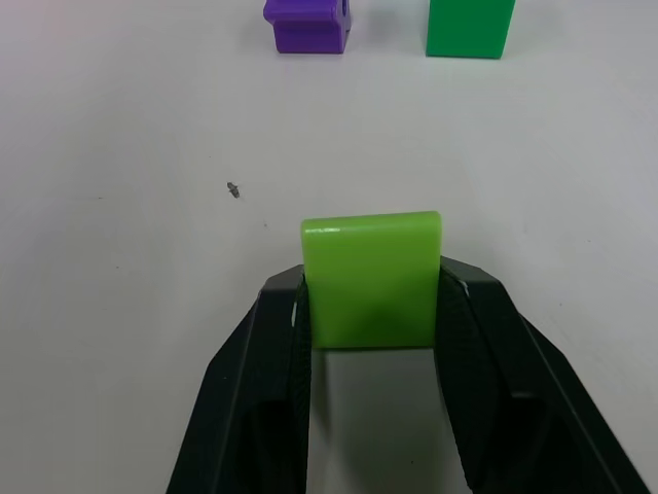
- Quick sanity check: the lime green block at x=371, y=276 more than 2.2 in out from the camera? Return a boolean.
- true
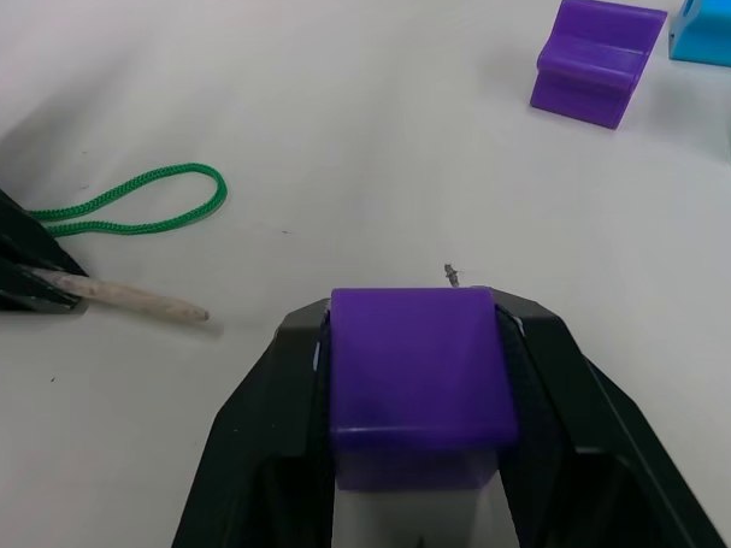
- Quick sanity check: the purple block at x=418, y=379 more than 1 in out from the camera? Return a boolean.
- true
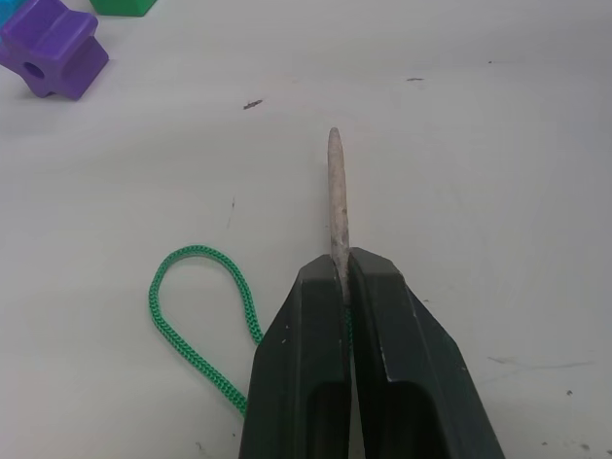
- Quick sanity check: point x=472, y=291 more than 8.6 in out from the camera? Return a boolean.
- false
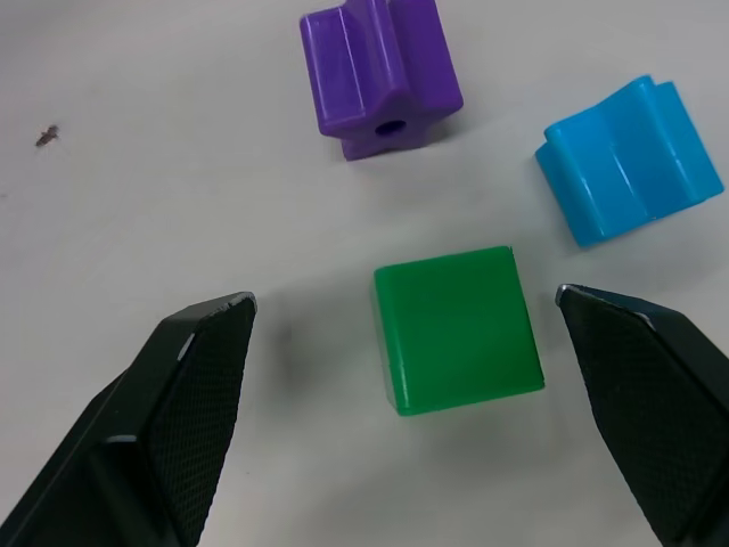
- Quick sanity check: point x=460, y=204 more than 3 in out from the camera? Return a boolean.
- true
